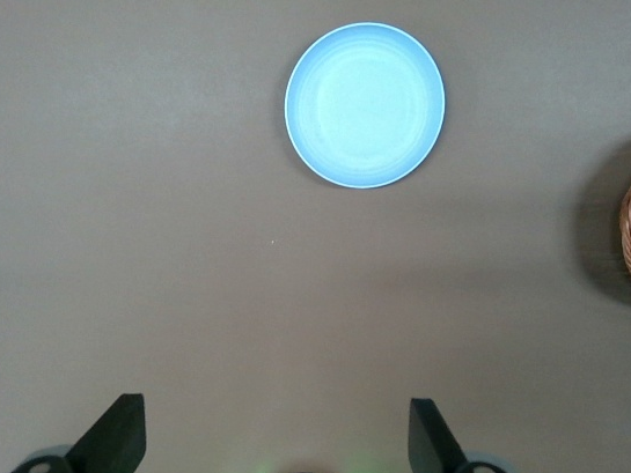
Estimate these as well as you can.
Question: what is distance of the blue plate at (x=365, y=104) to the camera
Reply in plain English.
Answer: 58.4 cm or so.

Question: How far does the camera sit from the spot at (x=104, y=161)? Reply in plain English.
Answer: 61.5 cm or so.

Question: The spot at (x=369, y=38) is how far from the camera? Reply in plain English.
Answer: Estimated at 56.2 cm.

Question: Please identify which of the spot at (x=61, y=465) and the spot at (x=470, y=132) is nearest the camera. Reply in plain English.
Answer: The closer one is the spot at (x=61, y=465).

